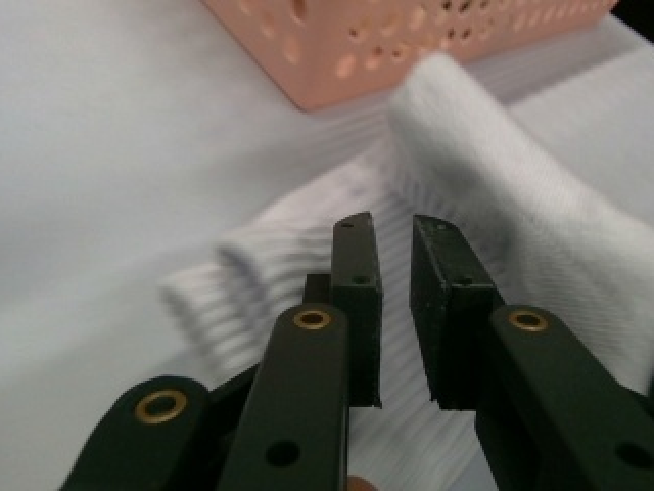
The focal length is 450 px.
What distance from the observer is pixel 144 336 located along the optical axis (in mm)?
116

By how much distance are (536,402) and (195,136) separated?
0.452ft

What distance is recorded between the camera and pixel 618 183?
208 millimetres

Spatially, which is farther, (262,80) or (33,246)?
(262,80)

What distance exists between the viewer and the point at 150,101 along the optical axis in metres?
0.16

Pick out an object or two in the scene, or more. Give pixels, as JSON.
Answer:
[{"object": "sock", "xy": [530, 228]}]

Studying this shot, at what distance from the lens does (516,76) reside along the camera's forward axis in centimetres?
23.6

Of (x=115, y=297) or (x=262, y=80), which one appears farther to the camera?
(x=262, y=80)

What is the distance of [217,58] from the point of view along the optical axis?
181mm

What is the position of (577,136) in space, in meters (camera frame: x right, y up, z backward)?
(0.128, 0.056, -0.220)

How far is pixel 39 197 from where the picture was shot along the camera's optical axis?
0.13 m

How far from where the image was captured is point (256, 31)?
0.569ft

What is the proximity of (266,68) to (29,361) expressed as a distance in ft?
0.43

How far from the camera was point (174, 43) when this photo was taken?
179 millimetres

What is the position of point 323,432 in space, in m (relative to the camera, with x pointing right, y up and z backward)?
(0.000, -0.021, -0.051)

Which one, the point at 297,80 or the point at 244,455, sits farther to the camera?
the point at 297,80

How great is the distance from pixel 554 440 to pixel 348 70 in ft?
0.48

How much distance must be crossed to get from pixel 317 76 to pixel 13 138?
98 millimetres
